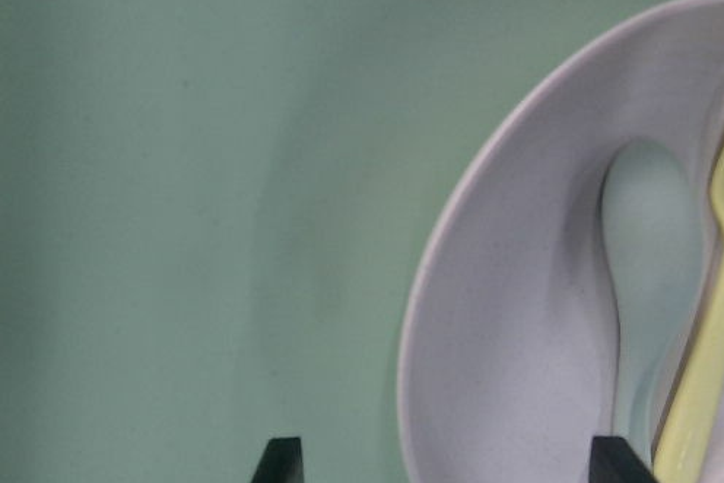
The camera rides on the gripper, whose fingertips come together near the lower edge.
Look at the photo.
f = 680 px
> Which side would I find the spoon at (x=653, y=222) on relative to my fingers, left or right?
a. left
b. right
b.
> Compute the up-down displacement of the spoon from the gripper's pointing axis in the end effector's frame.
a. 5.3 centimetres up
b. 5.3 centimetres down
a.
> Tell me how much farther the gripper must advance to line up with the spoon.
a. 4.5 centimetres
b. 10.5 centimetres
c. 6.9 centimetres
c.
